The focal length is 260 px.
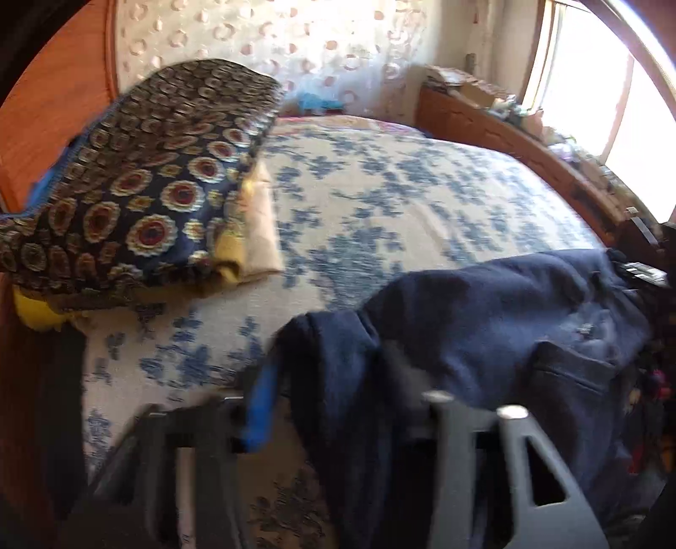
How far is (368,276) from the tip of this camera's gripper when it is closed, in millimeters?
57

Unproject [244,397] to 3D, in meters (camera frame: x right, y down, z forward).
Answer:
(-0.029, 0.037, 0.077)

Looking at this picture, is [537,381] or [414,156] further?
[414,156]

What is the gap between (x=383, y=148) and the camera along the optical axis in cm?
29.9

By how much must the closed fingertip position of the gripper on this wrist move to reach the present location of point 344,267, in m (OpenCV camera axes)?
(0.008, -0.045, 0.036)

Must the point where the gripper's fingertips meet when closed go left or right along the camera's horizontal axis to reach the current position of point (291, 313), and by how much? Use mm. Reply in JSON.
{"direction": "left", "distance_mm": 22}

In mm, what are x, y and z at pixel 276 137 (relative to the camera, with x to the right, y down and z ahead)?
(-71, -189, 292)

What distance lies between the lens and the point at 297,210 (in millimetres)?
199

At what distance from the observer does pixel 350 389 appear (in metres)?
0.102

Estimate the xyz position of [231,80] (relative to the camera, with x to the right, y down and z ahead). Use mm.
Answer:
(-101, -204, 187)

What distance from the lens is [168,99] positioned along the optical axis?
0.152 metres

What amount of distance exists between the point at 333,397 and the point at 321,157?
0.250 m

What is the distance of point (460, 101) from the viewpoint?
1.348 metres

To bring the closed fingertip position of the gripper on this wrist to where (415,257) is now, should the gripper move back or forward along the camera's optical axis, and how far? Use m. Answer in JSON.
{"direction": "forward", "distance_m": 0.050}

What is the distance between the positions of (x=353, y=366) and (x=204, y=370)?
0.073m

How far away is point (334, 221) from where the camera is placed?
195 mm

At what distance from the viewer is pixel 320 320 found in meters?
0.119

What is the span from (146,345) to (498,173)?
18.48 inches

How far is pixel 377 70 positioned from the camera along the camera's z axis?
144.7 centimetres

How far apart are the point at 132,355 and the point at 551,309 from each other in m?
0.275

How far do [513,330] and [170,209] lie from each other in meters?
0.178

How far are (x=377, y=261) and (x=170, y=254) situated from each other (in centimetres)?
13.3

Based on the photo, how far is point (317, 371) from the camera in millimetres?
106

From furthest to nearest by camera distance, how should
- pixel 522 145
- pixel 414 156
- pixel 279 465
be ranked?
pixel 522 145 → pixel 414 156 → pixel 279 465

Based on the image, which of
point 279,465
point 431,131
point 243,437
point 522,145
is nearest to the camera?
point 243,437

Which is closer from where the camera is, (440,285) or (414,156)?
(440,285)

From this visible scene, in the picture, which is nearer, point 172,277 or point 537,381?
point 172,277
